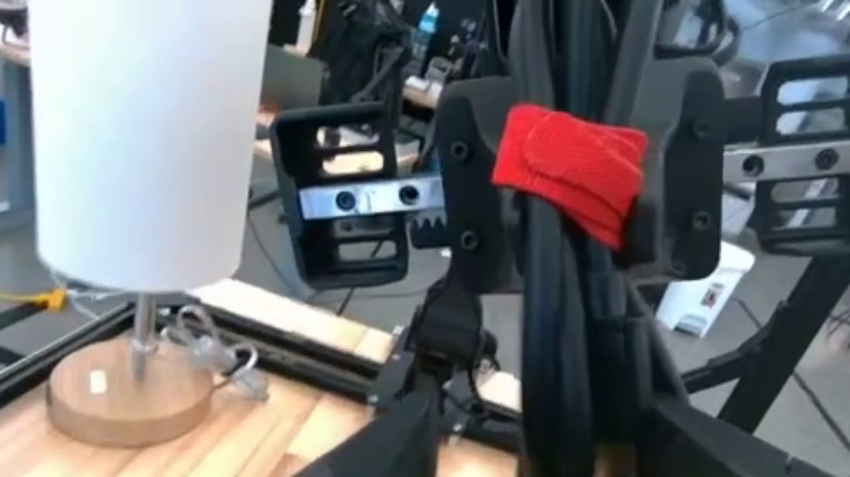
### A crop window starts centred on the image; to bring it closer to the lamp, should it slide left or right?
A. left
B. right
A

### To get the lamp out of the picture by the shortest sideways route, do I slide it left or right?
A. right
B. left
B

